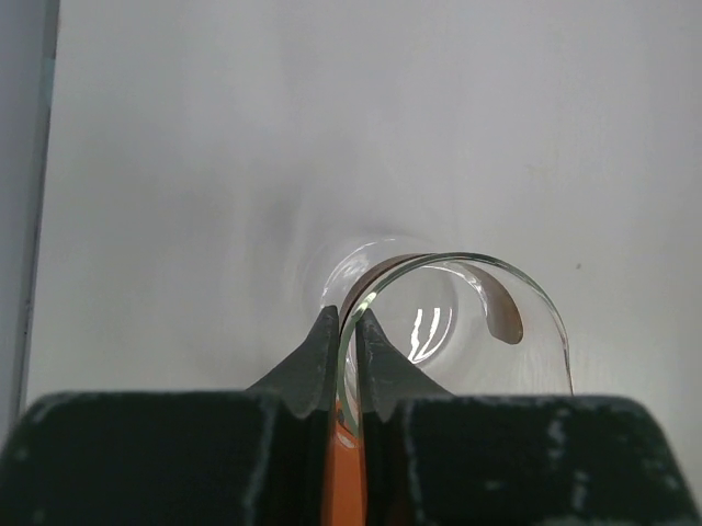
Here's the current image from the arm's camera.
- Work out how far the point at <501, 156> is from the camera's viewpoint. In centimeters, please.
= 25.8
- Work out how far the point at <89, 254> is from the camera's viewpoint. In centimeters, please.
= 26.3
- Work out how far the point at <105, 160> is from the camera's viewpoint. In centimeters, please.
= 26.3
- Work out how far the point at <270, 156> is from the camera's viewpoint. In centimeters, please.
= 26.1
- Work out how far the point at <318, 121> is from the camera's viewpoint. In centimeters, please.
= 26.1
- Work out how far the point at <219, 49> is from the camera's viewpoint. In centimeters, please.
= 26.2
